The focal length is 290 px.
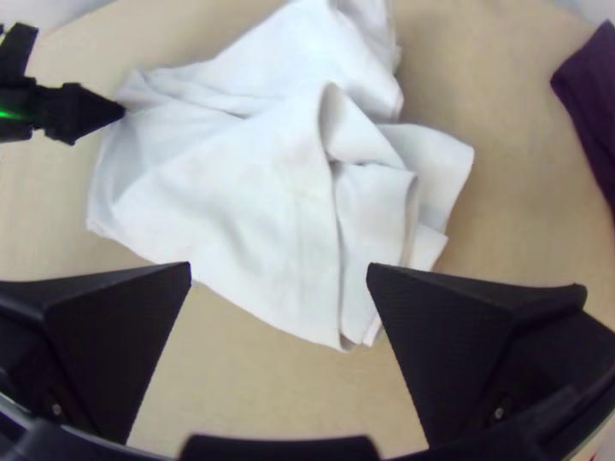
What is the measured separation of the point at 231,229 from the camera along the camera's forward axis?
17.3 cm

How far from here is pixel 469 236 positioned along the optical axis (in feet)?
0.639

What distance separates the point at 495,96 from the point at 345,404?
0.280 m

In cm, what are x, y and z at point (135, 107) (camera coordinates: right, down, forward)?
(-15.4, -10.7, 21.3)

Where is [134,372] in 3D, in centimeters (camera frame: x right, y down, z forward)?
(-4.6, 4.1, 6.4)

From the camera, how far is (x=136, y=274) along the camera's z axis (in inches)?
2.78

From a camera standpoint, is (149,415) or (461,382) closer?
(461,382)

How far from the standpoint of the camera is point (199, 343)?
0.766 feet

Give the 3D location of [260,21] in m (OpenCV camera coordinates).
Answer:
(-0.042, -0.203, 0.231)

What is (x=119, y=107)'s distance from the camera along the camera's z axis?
0.207 metres

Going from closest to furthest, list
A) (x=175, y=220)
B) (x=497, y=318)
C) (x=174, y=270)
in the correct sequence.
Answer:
(x=497, y=318) < (x=174, y=270) < (x=175, y=220)

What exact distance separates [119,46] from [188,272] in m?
0.371

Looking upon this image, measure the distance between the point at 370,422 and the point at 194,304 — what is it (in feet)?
0.598

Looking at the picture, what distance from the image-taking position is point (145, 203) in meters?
0.189

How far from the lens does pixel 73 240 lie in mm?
273

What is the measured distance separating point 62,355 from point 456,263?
22.2cm

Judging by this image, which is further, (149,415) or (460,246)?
(149,415)

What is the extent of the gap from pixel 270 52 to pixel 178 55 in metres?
0.144

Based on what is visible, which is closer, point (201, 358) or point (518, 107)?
point (518, 107)

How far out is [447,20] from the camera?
0.196 metres

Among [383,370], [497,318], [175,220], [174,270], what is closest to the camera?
[497,318]

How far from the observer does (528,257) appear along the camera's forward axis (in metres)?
0.183

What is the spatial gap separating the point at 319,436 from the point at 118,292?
0.771ft
